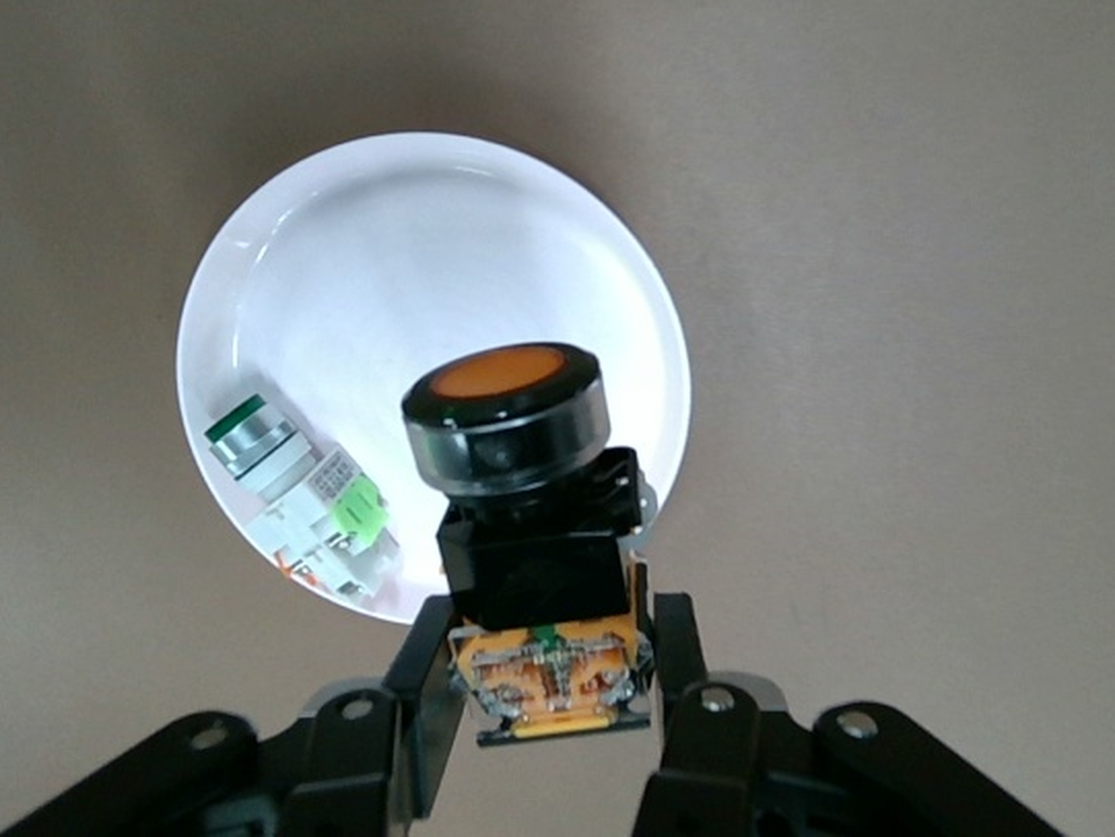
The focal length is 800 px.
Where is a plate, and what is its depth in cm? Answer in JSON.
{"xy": [394, 254], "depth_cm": 29.1}
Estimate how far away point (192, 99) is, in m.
0.282
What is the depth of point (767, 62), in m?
0.277
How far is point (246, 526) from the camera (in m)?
0.283
